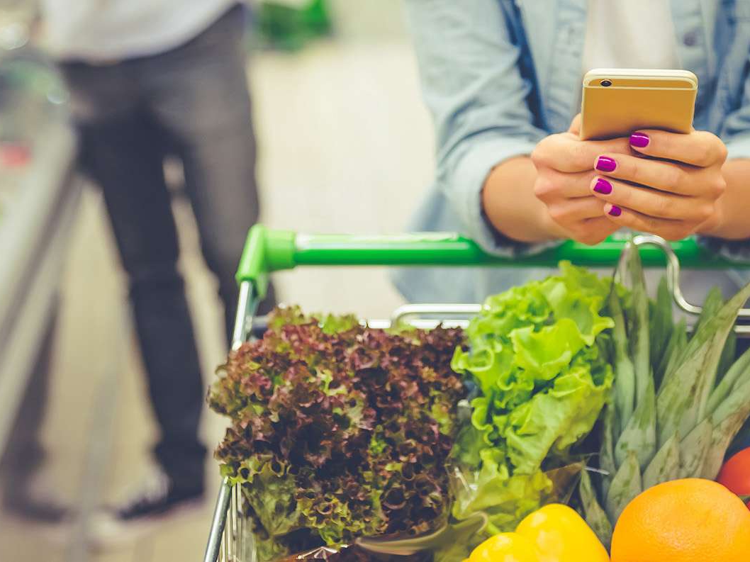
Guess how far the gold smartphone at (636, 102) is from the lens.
Roughly 709 millimeters from the viewpoint.
